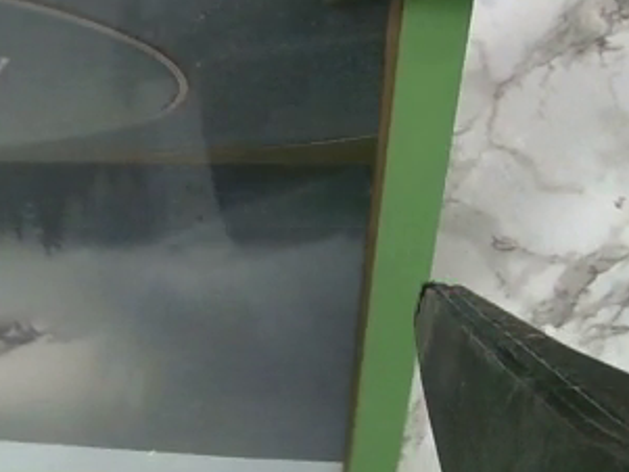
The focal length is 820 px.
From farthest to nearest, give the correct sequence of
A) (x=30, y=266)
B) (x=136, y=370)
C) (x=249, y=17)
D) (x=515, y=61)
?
(x=515, y=61) → (x=136, y=370) → (x=30, y=266) → (x=249, y=17)

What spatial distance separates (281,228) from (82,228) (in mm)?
75

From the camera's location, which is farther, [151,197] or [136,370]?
[136,370]

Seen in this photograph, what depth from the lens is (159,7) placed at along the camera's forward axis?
25.3 centimetres

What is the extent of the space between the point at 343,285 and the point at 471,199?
17.4 centimetres

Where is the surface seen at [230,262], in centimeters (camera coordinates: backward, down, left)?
(-31.2, 1.0, 3.2)

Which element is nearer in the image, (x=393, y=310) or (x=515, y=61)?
(x=393, y=310)

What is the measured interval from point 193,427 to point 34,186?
0.435 feet

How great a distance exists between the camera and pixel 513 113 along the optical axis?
48.3 centimetres

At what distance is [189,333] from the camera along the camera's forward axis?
33.2 cm

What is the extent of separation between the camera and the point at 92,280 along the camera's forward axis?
0.32 m

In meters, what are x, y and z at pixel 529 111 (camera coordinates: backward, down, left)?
(-0.484, -0.072, -0.122)

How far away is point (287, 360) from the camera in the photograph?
13.36 inches

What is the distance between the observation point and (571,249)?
0.47 metres

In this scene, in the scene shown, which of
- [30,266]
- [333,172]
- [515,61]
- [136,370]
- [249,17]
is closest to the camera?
[249,17]

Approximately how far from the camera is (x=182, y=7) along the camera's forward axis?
0.830ft

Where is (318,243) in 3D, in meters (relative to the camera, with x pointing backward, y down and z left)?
(-0.307, 0.003, -0.001)

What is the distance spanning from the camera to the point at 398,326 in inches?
12.57

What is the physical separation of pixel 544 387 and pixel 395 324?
0.22 metres

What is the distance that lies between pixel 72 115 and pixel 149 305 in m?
0.09

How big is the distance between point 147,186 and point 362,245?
82mm

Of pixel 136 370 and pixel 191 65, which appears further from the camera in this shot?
pixel 136 370

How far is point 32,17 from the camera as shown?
0.827ft
